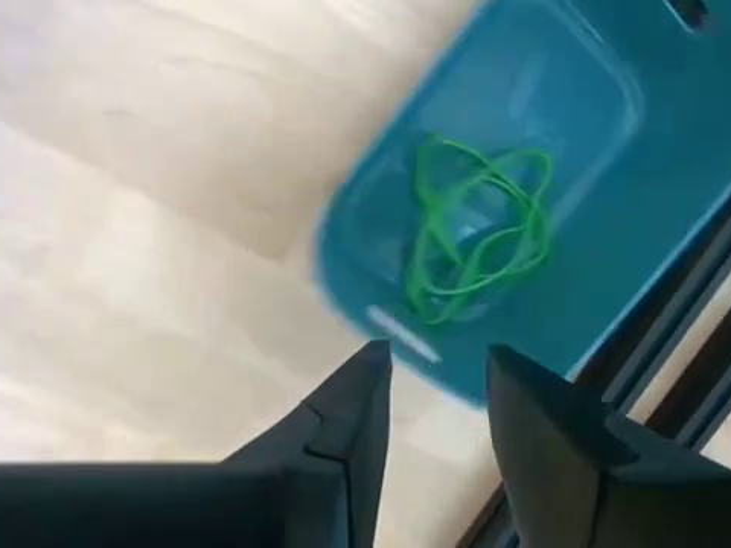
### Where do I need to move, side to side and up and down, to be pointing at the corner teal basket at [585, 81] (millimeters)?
right: 66, up: 59

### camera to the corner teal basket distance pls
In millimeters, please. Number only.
202

